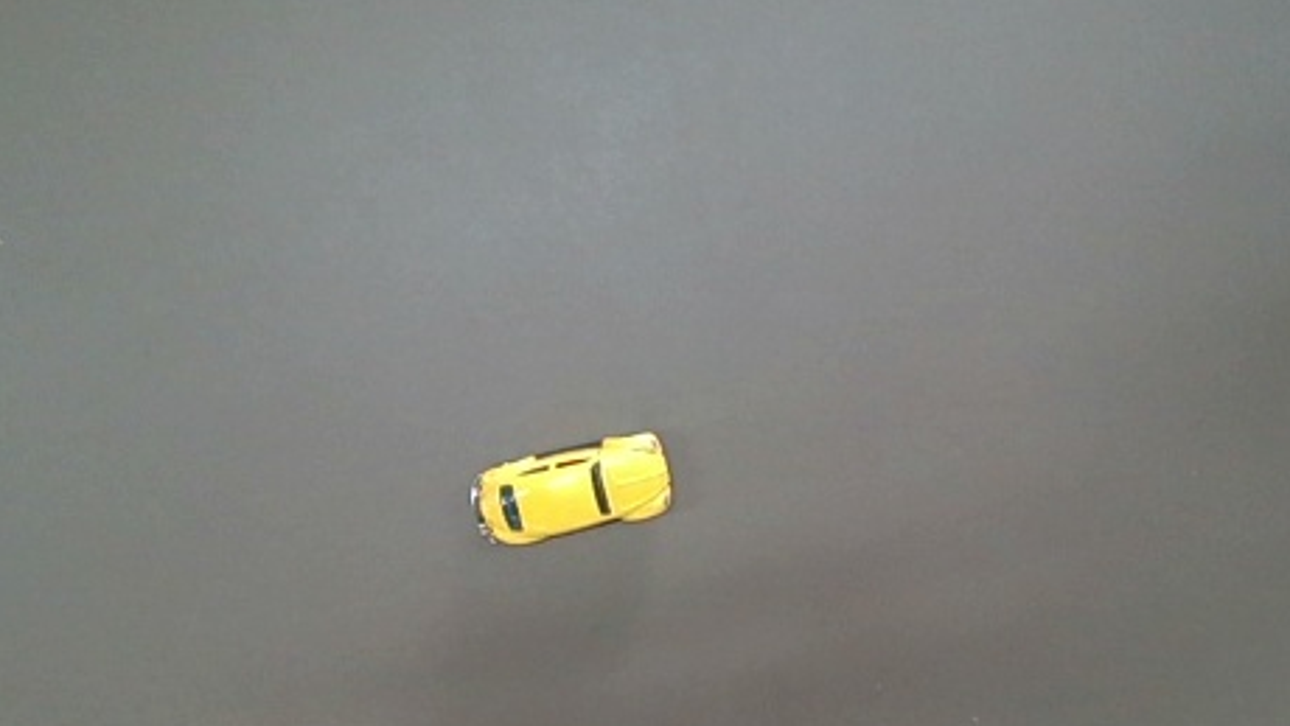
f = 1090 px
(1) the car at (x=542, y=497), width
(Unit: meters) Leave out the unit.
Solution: 0.046
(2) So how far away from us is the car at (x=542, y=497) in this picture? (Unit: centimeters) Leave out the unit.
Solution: 58.9
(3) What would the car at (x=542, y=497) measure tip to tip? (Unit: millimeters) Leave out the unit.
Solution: 108
